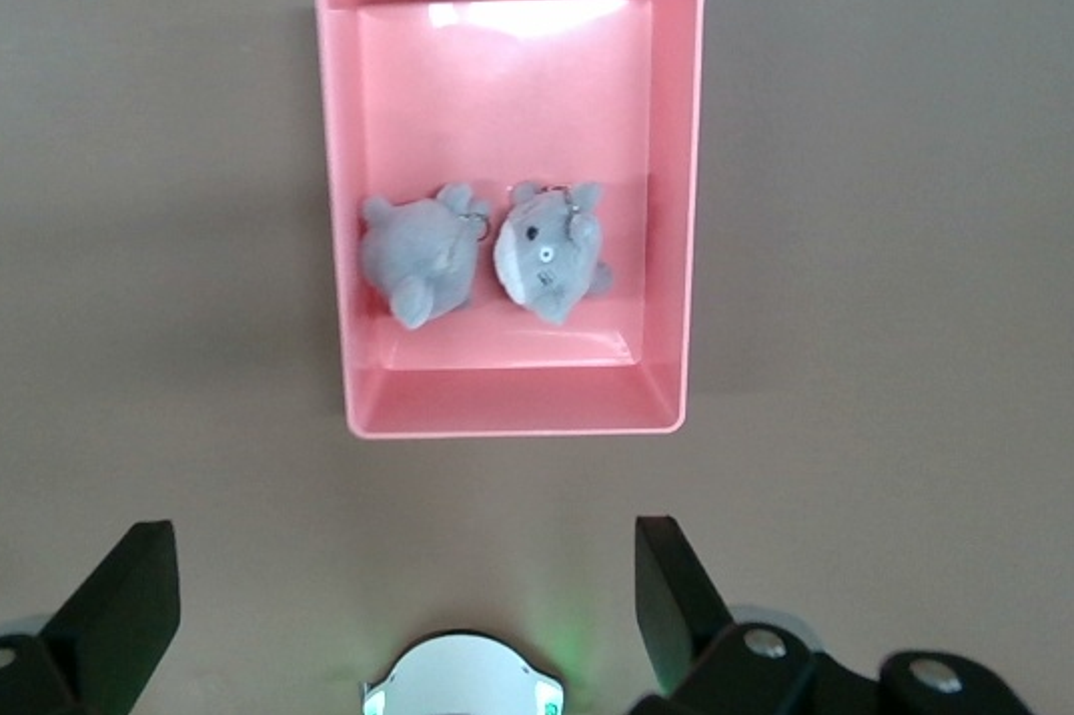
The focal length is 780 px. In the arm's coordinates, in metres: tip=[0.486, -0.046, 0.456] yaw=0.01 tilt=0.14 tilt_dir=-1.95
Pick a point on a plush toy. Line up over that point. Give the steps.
Plush toy: pixel (419, 251)
Spot straight below the gripper: (467, 189)
Offset right in the picture ≈ -0.032 m
Offset up in the picture ≈ -0.037 m
Picture right, in the arm's axes = (cos(yaw), sin(yaw)) = (cos(0.01), sin(0.01)) = (1.000, 0.010)
Picture up, in the arm's axes = (-sin(yaw), cos(yaw)) = (-0.010, 1.000)
Move = offset right × picture right + offset up × picture up = -0.032 × (1.000, 0.010) + (-0.037) × (-0.010, 1.000) = (-0.032, -0.037) m
Target = tip + move = (0.486, -0.046) + (-0.032, -0.037) = (0.454, -0.083) m
Distance to move = √((-0.032)² + (-0.037)²) = 0.049 m
Lined up before the move (within 0.02 m)? 0.049 ≥ 0.02, so no
